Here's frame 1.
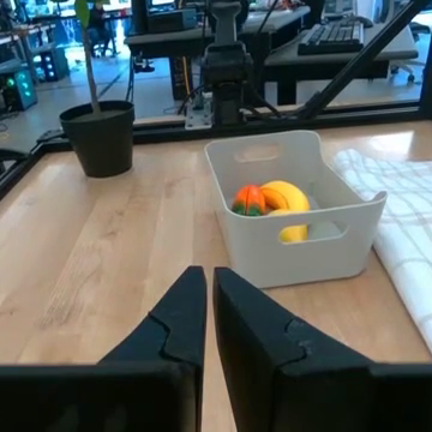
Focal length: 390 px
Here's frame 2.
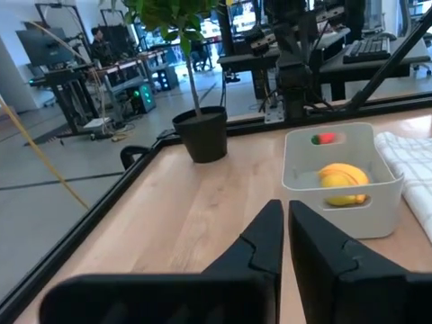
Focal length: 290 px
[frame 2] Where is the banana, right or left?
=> right
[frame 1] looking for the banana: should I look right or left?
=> right
